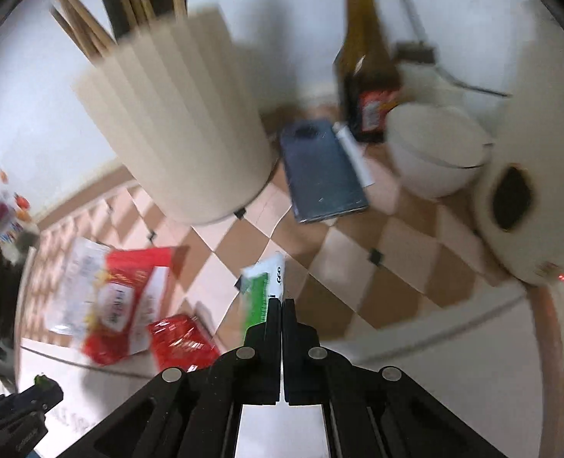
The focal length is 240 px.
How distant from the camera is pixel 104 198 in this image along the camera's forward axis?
1.126ft

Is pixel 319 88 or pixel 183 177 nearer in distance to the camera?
pixel 183 177

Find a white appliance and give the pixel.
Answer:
(533, 176)

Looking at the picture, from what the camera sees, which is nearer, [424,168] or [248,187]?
[424,168]

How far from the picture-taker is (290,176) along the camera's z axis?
245 mm

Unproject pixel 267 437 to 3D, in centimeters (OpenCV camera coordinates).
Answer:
(-1.0, 14.9, 12.1)

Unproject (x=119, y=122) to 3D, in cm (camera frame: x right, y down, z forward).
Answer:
(-12.3, -8.4, 13.7)

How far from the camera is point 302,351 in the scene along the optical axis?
0.082 meters

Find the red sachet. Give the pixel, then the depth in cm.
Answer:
(182, 342), 17.5 cm

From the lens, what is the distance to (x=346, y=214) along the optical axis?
0.684 ft

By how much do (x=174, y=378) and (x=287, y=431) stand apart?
0.390 ft

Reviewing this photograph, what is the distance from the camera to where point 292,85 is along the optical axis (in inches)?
11.59

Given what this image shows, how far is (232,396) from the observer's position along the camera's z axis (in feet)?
0.188

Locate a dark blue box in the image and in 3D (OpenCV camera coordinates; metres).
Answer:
[321, 176], at (0.040, -0.053, 0.234)

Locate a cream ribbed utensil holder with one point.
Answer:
(182, 130)

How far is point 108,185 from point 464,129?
1.722 ft

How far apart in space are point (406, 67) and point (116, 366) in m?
0.445

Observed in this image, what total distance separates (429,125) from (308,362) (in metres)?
0.219

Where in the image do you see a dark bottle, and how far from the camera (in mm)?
(367, 80), 193 mm

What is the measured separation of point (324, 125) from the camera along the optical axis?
27.4cm

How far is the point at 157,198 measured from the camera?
0.223 metres

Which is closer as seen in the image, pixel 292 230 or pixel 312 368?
pixel 312 368
